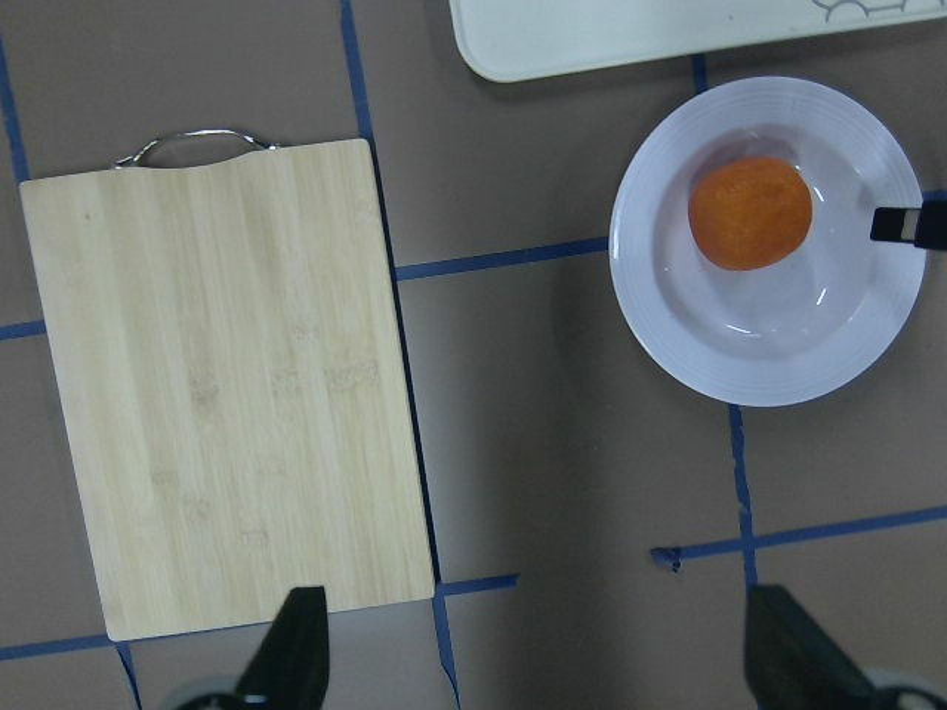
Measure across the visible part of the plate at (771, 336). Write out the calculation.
Physical span ≈ 22.4 cm
Opposite edges: (767, 77), (767, 406)
Span in the image = 406 - 77 = 329 px
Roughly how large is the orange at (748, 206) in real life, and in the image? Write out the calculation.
Physical span ≈ 6.9 cm
Opposite edges: (734, 163), (768, 264)
Span in the image = √((768 - 734)² + (264 - 163)²) = 107 px
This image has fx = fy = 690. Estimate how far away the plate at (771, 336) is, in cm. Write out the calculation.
Depth = focal length · physical span / span in the image = 690 · 22.4 / 329 = 47.0 cm
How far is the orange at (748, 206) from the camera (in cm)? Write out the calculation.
Depth = focal length · physical span / span in the image = 690 · 6.9 / 107 = 44.5 cm
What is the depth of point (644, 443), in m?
0.514
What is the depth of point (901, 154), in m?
0.467
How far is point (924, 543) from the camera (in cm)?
52.9
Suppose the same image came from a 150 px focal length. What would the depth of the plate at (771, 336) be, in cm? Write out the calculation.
Depth = focal length · physical span / span in the image = 150 · 22.4 / 329 = 10.2 cm
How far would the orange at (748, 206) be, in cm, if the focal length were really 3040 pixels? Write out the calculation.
Depth = focal length · physical span / span in the image = 3040 · 6.9 / 107 = 196.0 cm
